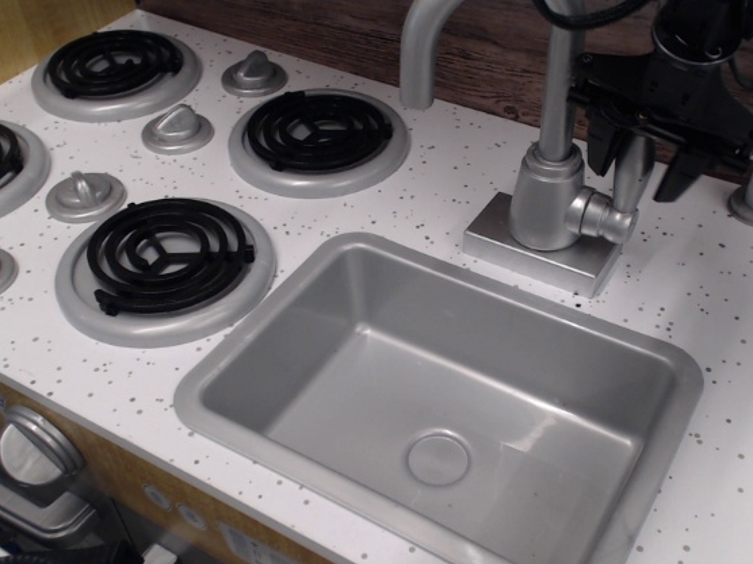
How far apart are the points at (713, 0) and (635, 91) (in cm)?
7.6
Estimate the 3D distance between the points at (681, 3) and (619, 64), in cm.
6.7
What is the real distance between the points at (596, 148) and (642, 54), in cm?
5.4
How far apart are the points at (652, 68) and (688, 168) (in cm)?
6.3
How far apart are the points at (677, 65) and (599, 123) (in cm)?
7.0
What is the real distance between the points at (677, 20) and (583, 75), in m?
0.071
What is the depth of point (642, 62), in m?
0.423
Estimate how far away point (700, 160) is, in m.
0.421
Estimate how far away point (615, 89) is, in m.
0.418
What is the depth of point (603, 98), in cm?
43.1
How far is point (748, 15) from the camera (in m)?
0.341
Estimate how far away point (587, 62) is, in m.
0.423
